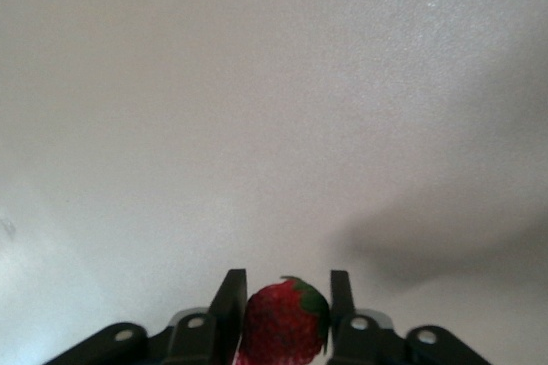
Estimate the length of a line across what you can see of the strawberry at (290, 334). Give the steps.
Actual span ≈ 3.0 cm
Edge pixels: (243, 325), (326, 341)
Apparent span = √((326 - 243)² + (341 - 325)²) = 85 px
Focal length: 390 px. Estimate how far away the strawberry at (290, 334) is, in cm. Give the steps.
Distance from the camera = focal length · actual span / apparent span = 390 · 3.0 / 85 = 13.8 cm
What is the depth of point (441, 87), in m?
0.153
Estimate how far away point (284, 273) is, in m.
0.219
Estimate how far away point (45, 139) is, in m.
0.317
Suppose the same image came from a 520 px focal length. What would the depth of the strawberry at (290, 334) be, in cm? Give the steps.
Distance from the camera = focal length · actual span / apparent span = 520 · 3.0 / 85 = 18.4 cm
